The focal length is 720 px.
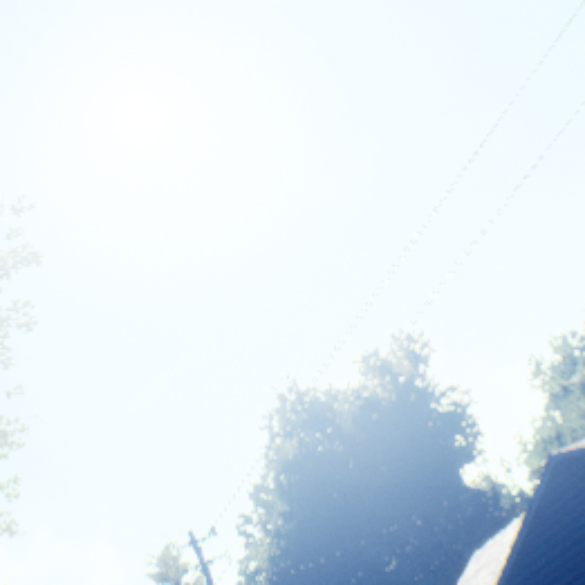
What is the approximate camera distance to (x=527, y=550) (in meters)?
25.7

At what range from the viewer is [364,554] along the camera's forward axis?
247 ft

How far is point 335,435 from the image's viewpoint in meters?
79.9

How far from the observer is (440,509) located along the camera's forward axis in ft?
227

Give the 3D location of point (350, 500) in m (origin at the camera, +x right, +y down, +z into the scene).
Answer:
(4.95, 19.27, 77.18)

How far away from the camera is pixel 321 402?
78.3 meters

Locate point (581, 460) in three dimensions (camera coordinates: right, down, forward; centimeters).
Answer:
(828, 454, 2368)

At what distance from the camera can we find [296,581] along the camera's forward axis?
72.9 m

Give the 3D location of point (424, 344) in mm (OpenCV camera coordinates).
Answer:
(12962, 4264, 78474)

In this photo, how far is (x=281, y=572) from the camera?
71605 mm

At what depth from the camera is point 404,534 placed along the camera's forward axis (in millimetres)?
79063

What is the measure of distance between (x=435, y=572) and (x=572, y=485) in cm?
5265

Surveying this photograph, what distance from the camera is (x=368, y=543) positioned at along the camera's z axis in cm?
7546
